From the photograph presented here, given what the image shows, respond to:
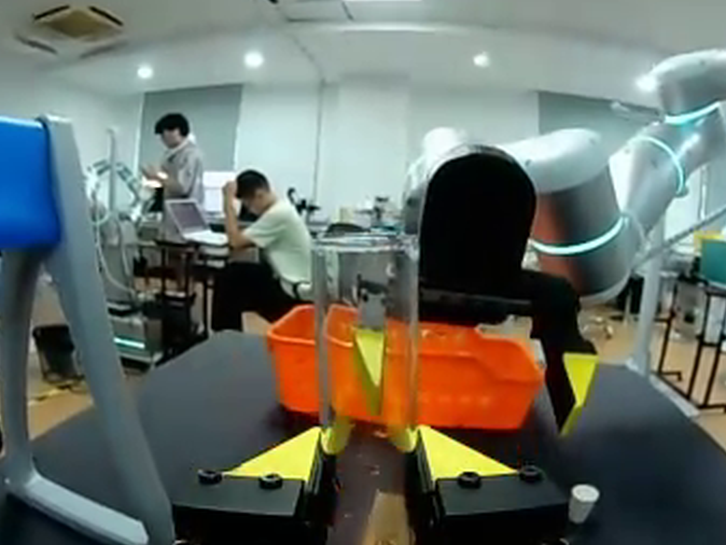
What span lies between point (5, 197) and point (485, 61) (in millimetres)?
4705

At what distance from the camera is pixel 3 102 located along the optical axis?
3.452 m

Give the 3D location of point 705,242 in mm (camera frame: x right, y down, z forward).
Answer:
(2002, -164, 2127)

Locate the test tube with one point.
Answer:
(367, 311)

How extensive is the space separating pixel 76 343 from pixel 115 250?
2.745 m

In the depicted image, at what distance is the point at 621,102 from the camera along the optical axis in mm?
4711

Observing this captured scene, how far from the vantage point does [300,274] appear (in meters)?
2.470

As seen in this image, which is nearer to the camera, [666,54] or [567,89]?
[666,54]

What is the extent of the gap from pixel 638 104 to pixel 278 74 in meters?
4.491

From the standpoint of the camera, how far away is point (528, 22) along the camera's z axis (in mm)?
3233

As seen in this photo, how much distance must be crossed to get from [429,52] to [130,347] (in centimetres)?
369.5

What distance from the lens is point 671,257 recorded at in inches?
171.66

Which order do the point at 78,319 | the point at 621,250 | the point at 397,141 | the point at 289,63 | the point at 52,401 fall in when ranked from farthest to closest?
the point at 397,141, the point at 289,63, the point at 52,401, the point at 621,250, the point at 78,319

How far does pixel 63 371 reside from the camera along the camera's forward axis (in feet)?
6.781

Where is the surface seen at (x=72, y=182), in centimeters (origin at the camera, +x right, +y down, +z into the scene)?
(-15.7, -4.8, 20.8)

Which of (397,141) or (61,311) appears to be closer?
(61,311)

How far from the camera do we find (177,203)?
2529 mm

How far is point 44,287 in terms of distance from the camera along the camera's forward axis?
3839 millimetres
